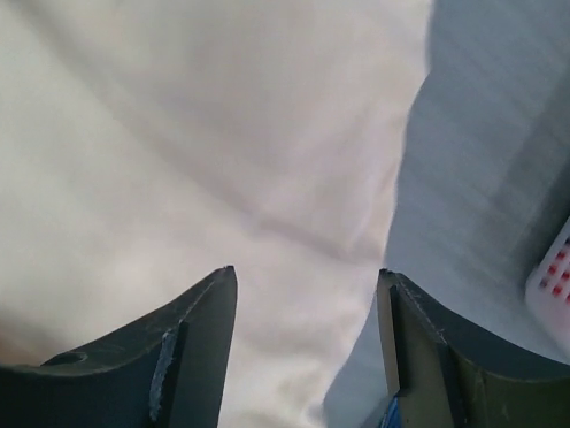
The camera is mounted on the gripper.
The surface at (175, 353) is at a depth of 8.8 centimeters.
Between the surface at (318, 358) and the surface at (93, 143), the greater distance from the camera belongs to the surface at (318, 358).
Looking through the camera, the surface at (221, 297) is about 12.7 centimeters away.
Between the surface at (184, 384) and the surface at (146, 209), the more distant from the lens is the surface at (146, 209).
